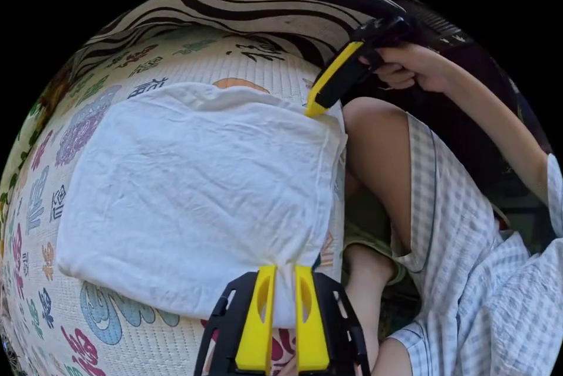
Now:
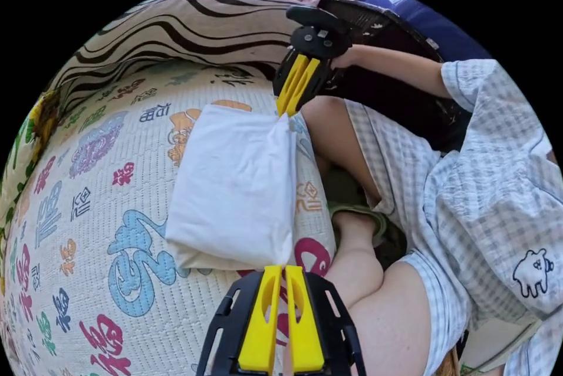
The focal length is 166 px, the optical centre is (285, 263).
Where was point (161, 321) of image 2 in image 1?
[130, 355]
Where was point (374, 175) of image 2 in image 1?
[415, 225]
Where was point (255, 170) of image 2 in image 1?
[242, 215]
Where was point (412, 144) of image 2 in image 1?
[475, 207]
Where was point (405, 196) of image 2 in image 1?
[441, 269]
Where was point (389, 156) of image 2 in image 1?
[444, 213]
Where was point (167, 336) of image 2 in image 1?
[135, 367]
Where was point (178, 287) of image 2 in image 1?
[144, 330]
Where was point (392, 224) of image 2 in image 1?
[411, 282]
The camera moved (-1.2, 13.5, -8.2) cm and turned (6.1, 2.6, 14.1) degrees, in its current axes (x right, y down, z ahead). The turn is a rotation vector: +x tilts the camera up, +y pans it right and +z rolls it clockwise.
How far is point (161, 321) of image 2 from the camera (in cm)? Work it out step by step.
In image 1: (130, 355)
Lens distortion: too large to triangulate
Depth by eye ≈ 22.9 cm
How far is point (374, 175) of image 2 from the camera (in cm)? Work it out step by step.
In image 1: (415, 225)
Lens distortion: too large to triangulate
Depth by eye ≈ 37.7 cm
